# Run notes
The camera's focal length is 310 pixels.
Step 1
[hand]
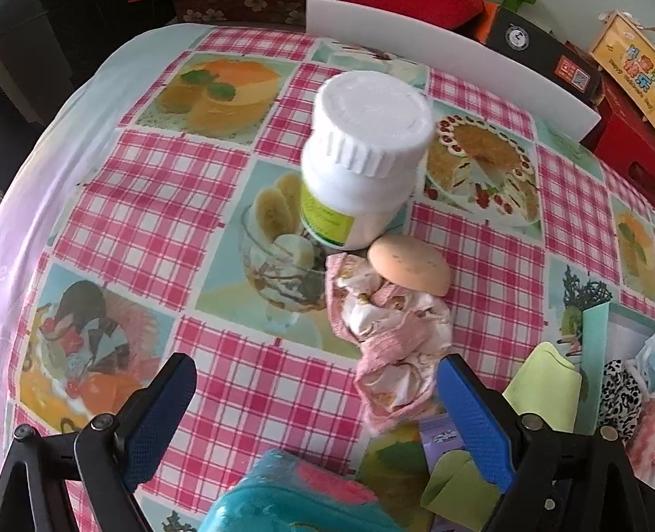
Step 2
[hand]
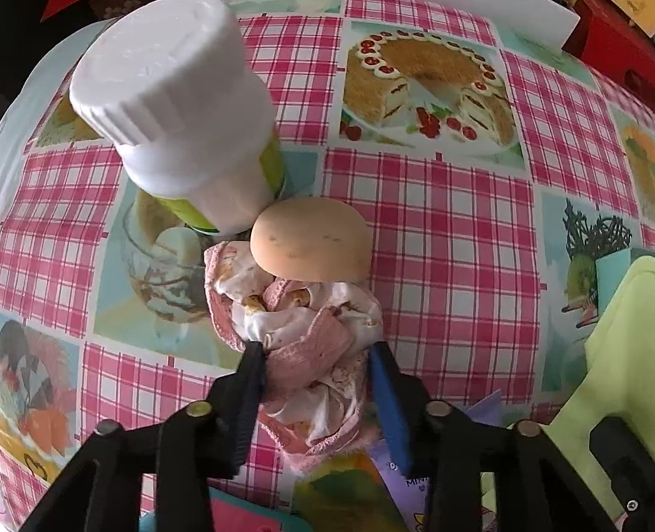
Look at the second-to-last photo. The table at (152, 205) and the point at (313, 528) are 21.0 centimetres apart.
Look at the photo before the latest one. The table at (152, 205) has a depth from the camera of 19.2 centimetres.
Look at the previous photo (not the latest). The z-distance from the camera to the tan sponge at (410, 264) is 16.5 centimetres.
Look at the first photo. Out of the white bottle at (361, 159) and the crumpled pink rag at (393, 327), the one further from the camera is the crumpled pink rag.
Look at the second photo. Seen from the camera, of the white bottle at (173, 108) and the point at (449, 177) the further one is the point at (449, 177).
